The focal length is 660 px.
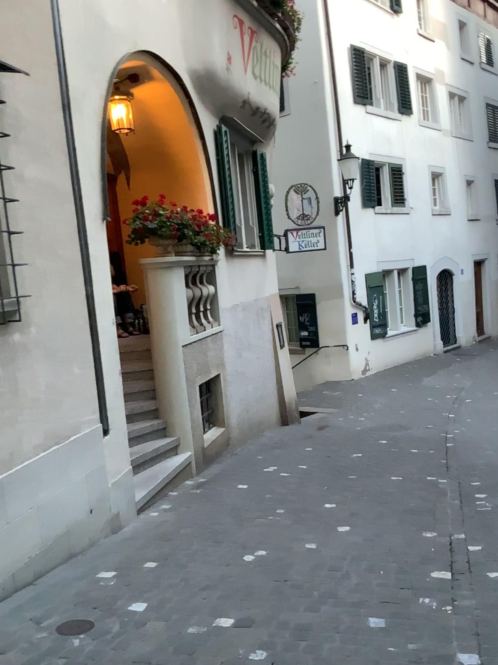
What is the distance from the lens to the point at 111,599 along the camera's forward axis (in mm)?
3548

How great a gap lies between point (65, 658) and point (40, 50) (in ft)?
11.8

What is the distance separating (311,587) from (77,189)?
10.3 ft

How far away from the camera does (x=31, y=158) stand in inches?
165

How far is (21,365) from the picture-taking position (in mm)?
3914

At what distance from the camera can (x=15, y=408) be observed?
3840 mm

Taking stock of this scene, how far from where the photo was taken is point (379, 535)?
180 inches

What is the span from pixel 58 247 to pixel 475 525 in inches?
138

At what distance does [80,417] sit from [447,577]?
2595 millimetres

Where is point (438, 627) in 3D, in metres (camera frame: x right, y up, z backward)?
(0.90, -1.39, -3.13)

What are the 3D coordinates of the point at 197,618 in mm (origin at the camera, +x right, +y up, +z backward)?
(-256, -1420, -3285)

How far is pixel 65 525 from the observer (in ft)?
14.2

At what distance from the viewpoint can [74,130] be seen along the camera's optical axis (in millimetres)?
4726

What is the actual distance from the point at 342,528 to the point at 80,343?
7.55ft

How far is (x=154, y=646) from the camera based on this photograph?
301 cm

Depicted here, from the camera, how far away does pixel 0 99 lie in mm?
3895

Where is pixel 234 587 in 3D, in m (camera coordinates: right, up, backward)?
(-0.08, -1.42, -3.67)
